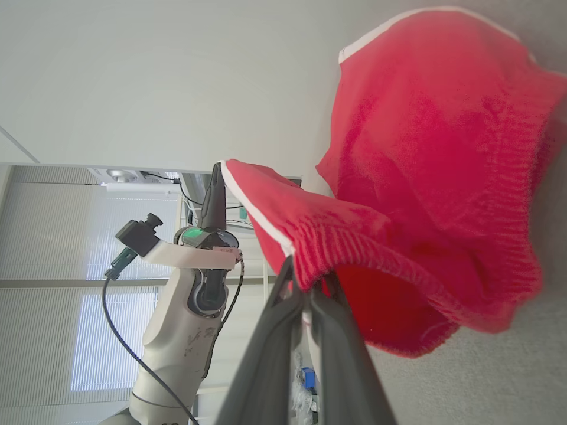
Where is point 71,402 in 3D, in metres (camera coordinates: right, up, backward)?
(-1.202, -1.078, -1.668)

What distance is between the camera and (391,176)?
21.9cm

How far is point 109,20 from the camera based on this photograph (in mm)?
627

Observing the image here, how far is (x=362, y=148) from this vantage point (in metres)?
0.259

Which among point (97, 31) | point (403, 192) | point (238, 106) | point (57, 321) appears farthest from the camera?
point (57, 321)

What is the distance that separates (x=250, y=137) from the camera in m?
1.002

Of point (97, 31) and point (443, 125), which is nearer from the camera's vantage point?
point (443, 125)

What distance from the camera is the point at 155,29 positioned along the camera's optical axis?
0.653 meters

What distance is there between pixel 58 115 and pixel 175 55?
1.413 ft

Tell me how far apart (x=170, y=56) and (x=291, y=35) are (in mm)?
298

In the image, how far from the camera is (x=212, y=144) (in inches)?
40.42

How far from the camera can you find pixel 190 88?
2.635 feet

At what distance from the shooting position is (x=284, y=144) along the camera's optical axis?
1048 millimetres

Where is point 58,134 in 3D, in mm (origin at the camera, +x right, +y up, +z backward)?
(-704, 246, -935)

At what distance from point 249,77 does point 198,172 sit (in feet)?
1.657

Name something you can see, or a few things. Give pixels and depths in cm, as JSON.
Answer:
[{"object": "garment", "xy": [446, 176], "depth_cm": 17.0}]

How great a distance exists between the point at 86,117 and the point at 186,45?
1.352ft

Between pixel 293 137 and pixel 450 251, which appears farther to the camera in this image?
pixel 293 137
